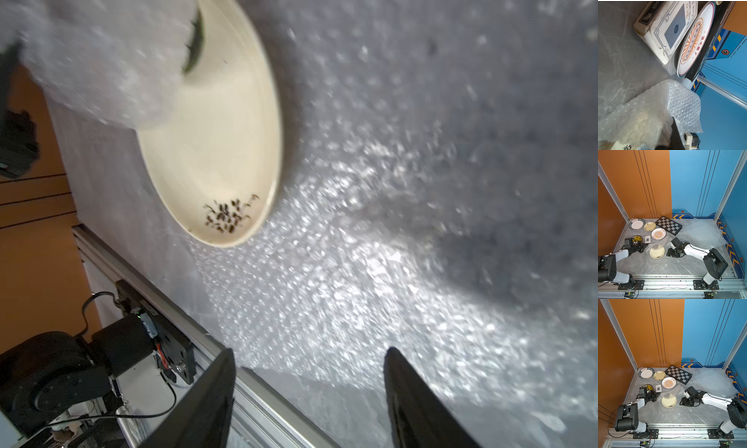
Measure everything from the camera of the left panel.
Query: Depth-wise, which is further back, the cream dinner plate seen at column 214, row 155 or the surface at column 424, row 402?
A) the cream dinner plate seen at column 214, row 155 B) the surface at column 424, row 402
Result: A)
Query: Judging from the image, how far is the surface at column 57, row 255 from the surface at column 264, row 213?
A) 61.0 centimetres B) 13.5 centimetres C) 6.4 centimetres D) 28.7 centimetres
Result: A)
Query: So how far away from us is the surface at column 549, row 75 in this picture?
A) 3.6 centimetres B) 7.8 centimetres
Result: B)
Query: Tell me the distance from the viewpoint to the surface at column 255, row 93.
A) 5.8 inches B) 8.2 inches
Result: A)
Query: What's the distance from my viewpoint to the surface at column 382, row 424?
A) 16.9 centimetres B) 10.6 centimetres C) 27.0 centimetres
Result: A)
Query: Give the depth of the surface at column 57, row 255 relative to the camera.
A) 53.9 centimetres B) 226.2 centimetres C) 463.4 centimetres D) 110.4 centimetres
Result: A)
